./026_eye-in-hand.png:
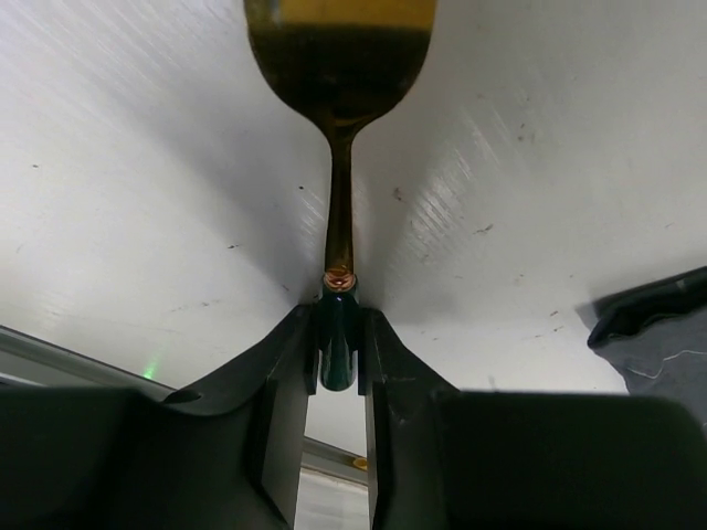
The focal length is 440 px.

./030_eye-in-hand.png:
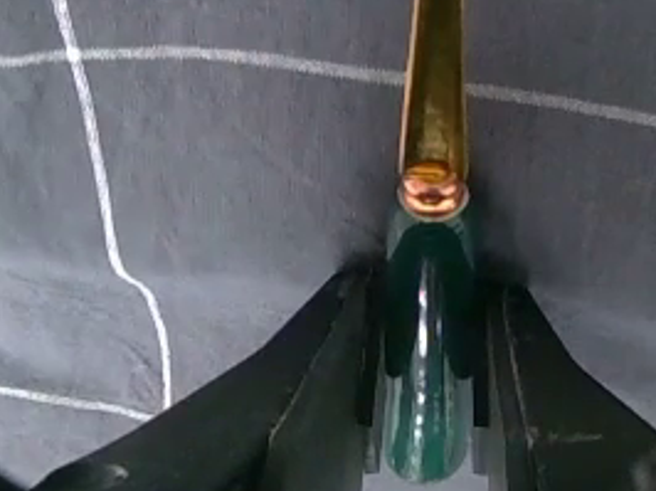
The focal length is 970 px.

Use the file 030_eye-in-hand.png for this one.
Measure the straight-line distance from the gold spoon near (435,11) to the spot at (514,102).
19 millimeters

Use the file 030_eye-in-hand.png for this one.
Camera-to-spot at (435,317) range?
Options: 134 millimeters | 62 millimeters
134 millimeters

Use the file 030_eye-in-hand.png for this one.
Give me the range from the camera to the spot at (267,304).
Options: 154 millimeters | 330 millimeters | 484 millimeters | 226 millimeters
154 millimeters

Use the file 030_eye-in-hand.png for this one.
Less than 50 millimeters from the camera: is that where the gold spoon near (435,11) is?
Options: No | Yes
No

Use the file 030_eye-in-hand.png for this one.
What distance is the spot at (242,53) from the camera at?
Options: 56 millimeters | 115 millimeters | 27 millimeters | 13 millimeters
115 millimeters

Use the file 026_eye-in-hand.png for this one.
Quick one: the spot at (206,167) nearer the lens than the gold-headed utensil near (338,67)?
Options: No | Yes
No

